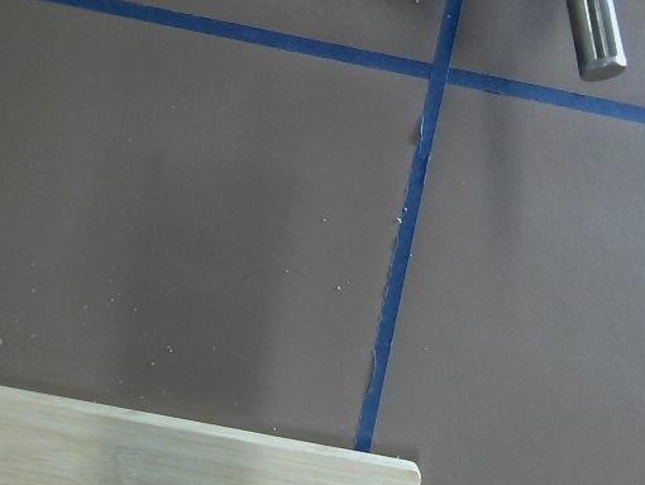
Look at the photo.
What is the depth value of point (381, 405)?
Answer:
Its depth is about 36.8 cm.
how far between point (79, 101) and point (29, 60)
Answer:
They're about 4.1 cm apart.
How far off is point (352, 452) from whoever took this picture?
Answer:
Maybe 36.3 cm.
